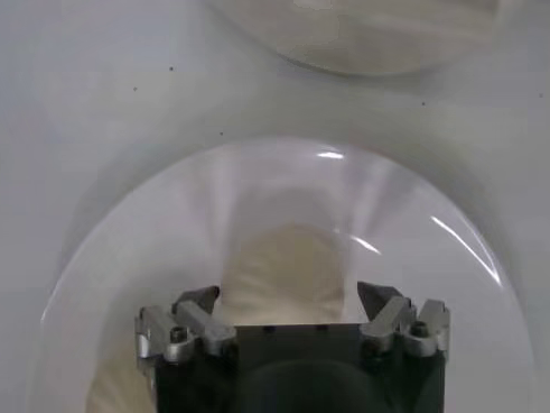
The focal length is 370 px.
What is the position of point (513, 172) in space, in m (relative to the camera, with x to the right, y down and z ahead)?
(0.180, -0.026, 0.275)

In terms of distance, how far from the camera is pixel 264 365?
0.451ft

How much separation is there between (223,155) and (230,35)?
0.102 meters

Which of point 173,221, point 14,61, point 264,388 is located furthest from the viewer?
point 14,61

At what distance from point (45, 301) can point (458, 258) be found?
28.1cm

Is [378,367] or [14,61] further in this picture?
[14,61]

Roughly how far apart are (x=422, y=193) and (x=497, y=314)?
0.318 feet

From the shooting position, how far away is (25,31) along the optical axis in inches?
10.45

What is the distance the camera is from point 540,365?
0.852 feet

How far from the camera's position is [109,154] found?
260mm

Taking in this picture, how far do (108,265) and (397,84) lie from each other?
239 mm

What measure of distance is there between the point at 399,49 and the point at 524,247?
0.173m

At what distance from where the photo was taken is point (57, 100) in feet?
0.859

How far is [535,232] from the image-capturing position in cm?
27.1

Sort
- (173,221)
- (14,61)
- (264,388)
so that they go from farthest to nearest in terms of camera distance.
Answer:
(14,61), (173,221), (264,388)

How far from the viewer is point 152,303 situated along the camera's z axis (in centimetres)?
24.1

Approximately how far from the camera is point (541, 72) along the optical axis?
285mm

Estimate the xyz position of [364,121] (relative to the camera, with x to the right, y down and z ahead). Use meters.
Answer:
(0.066, -0.062, 0.273)

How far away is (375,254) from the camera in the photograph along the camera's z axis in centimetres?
25.5

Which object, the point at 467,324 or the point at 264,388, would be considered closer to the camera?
the point at 264,388

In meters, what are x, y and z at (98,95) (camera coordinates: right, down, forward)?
(-0.126, -0.078, 0.264)

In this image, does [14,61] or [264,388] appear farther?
[14,61]
